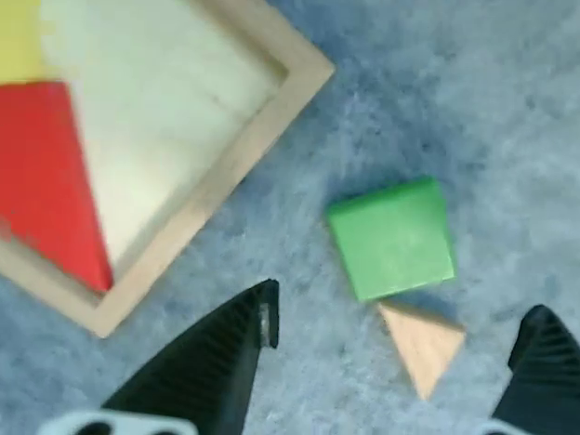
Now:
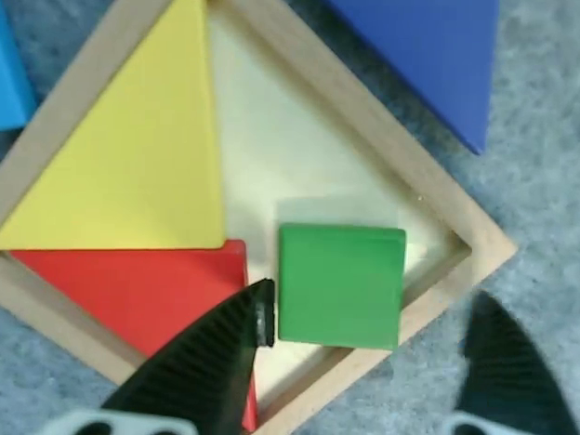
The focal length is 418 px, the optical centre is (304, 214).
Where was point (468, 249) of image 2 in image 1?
[288, 74]
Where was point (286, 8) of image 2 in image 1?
out of view
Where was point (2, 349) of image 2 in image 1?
out of view
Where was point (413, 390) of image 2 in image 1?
[270, 247]
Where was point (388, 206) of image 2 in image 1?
[203, 33]
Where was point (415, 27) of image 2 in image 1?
out of view
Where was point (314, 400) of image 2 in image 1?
[161, 253]
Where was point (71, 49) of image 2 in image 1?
out of view
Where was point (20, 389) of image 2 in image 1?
out of view
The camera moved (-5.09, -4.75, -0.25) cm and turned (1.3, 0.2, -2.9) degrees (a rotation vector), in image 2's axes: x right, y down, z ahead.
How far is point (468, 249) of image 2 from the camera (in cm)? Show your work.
Match in image 1: (288, 74)
Lens distortion: small
Corrected for the turn = (288, 74) rotated by (-1.3, -0.2, 2.9) degrees = (293, 84)
Shift in x = 293 − 468 = -175 px
Pixels from centre = 293 − 304 = -11 px
Depth = (focal length × move right − pixels from centre × move ahead) / shift = (418 × (-5.09) − (-11) × (-0.25)) / (-175) = (-2127.62 − 2.75) / (-175) = -2130.37 / (-175) = 12.2 cm
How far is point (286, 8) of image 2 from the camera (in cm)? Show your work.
Match in image 1: out of view, so can't triangulate
Depth ≈ 10.0 cm
